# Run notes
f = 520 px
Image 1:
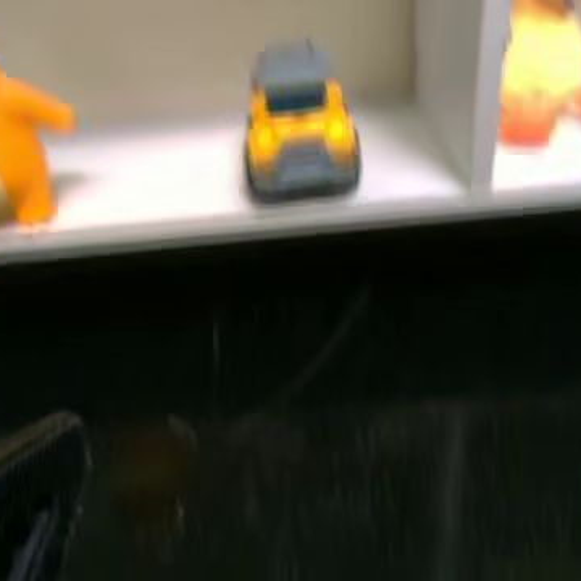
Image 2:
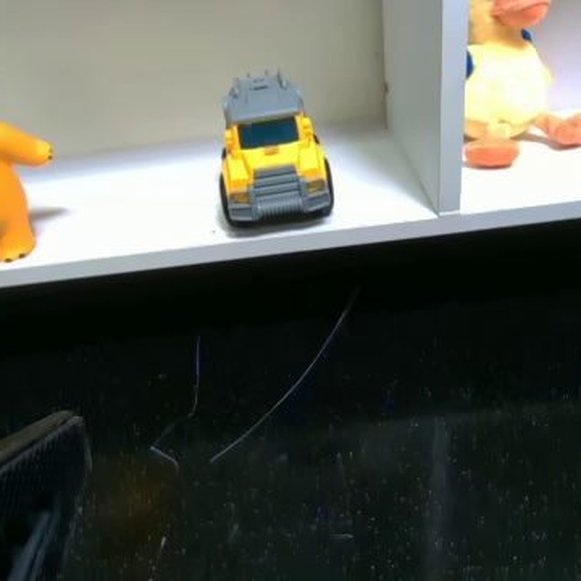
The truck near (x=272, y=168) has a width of 5.4 centimeters.
